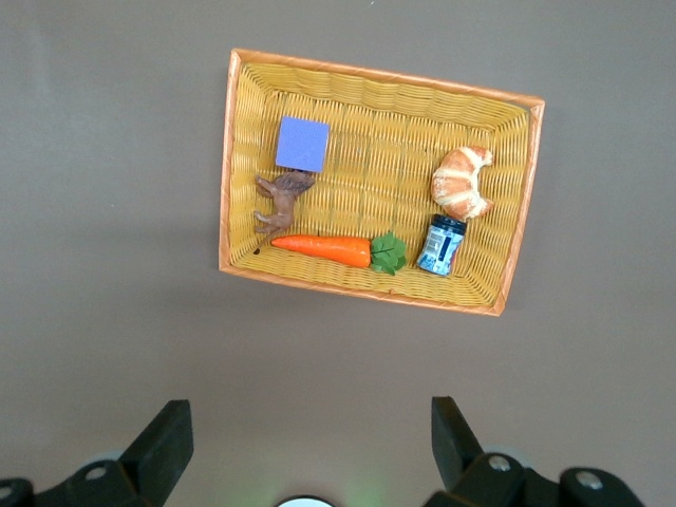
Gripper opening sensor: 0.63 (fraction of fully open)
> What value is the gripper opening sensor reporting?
0.63 of fully open
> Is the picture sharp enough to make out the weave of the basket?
Yes, the image is in fairly clear focus and the woven texture is easy to see.
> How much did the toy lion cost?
I can't tell its price from a photo.
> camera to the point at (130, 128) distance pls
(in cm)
57.7
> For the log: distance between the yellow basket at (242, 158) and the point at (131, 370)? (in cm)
38.6
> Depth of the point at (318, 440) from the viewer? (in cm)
66.5
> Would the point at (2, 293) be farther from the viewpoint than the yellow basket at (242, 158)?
yes
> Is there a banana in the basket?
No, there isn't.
